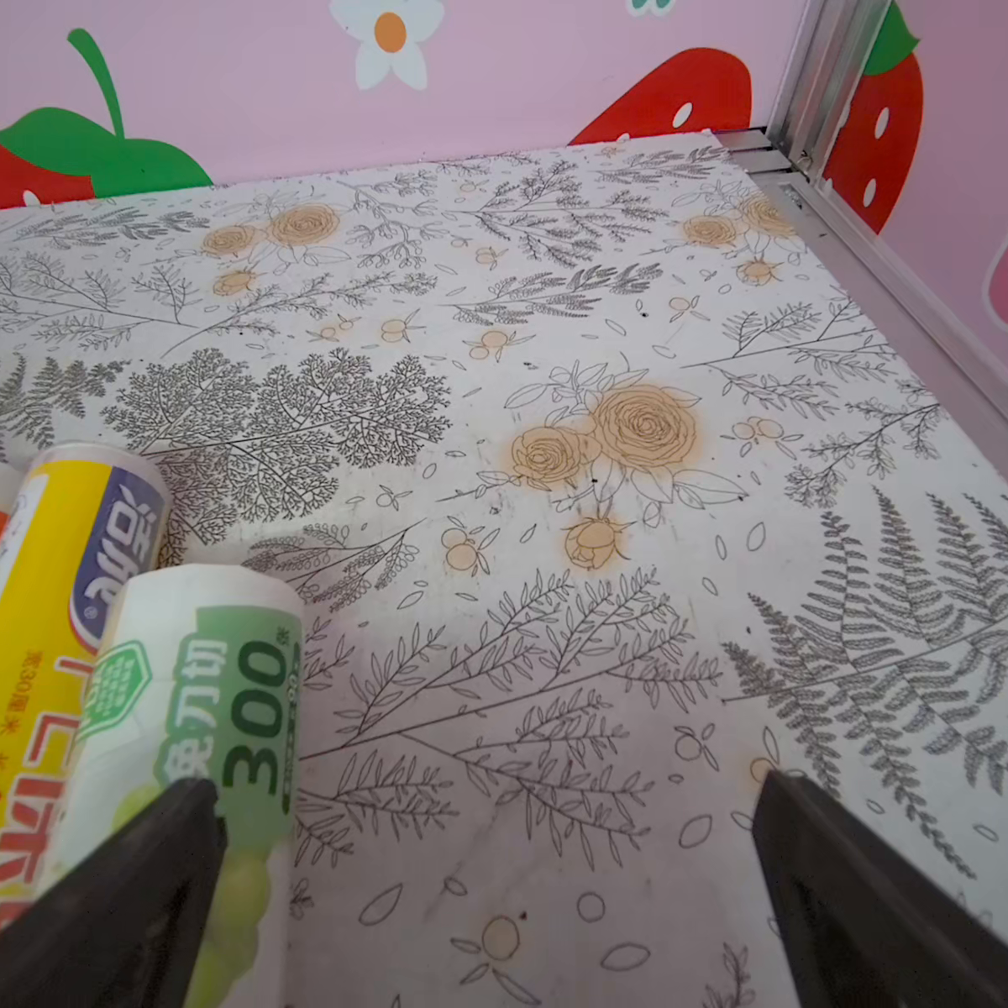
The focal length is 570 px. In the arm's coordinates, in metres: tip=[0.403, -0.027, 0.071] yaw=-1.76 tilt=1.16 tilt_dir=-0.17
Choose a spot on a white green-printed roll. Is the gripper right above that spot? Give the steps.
White green-printed roll: at (195, 680)
Spot straight below the gripper: (494, 876)
Gap right in the picture ≈ -0.065 m
Gap up in the picture ≈ 0.028 m
Picture right, in the arm's axes = (cos(yaw), sin(yaw)) = (cos(-1.76), sin(-1.76)) = (-0.188, -0.982)
Picture up, in the arm's axes = (-sin(yaw), cos(yaw)) = (0.982, -0.188)
Move = gap right × picture right + gap up × picture up = -0.065 × (-0.188, -0.982) + 0.028 × (0.982, -0.188) = (0.040, 0.059) m
Target = tip + move = (0.403, -0.027) + (0.040, 0.059) = (0.443, 0.032) m
Length of the move = √(0.040² + 0.059²) = 0.071 m
Lined up (within 0.02 m)? 0.071 ≥ 0.02, so no
